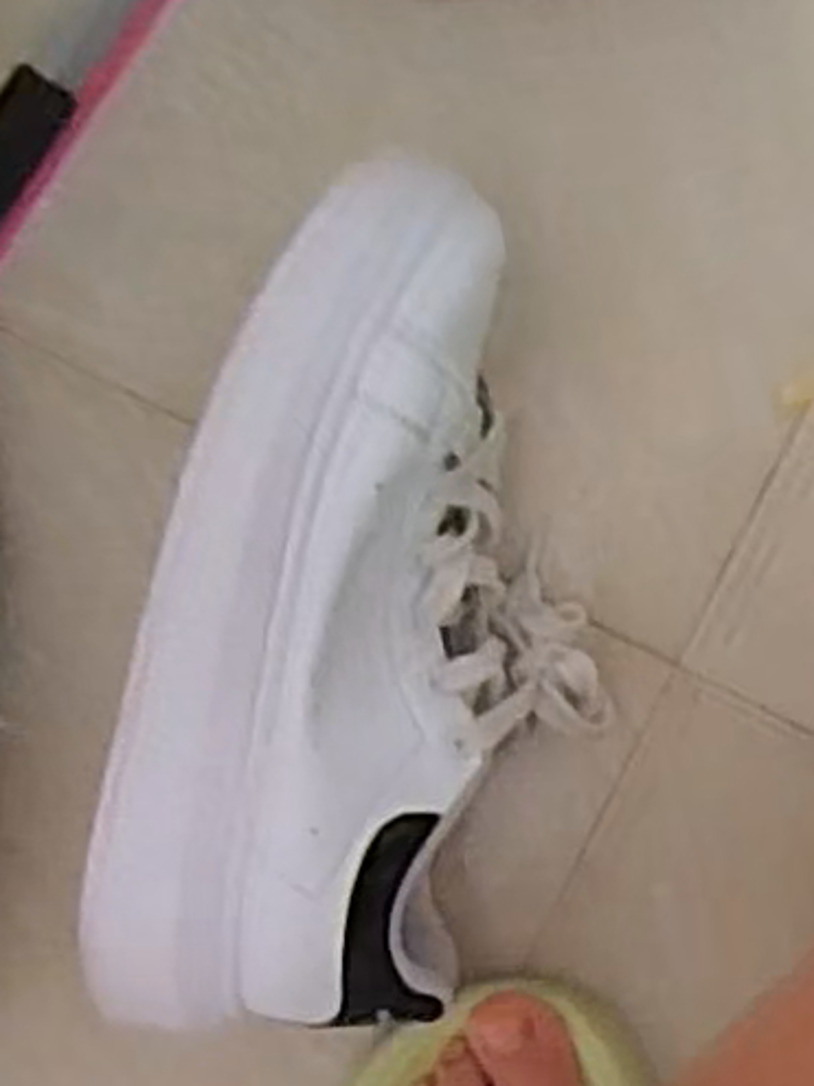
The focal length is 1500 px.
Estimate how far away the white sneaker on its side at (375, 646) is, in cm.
44.7
